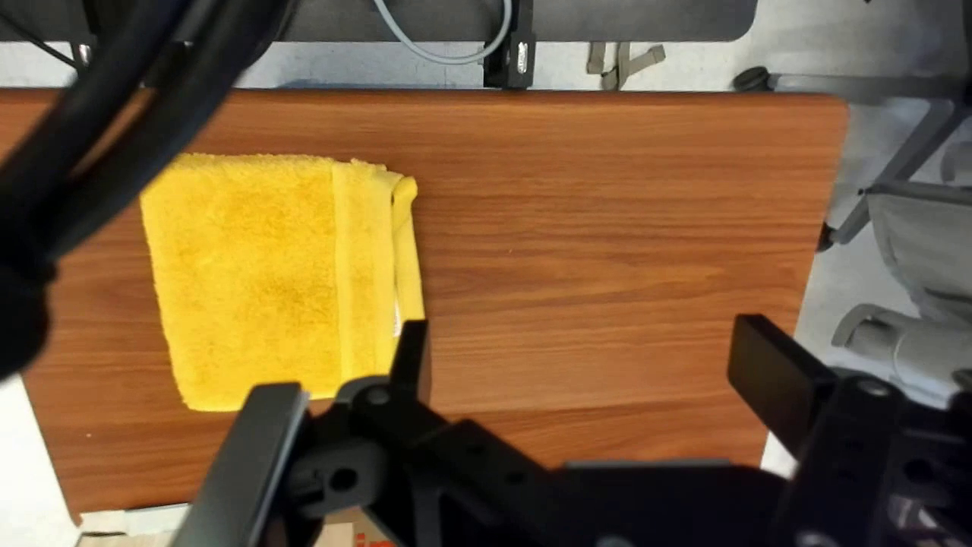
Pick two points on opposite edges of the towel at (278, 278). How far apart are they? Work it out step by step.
Real size ≈ 16.2 cm
Edge pixels: (154, 285), (419, 271)
Size in pixels = √((419 - 154)² + (285 - 271)²) = 265 px
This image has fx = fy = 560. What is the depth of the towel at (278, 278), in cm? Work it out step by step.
Depth = focal length × real size / size in pixels = 560 × 16.2 / 265 = 34.2 cm
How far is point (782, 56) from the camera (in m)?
1.101
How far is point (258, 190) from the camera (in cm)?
32.5
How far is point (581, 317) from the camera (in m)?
0.430
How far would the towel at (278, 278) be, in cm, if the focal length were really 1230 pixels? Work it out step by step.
Depth = focal length × real size / size in pixels = 1230 × 16.2 / 265 = 75.2 cm
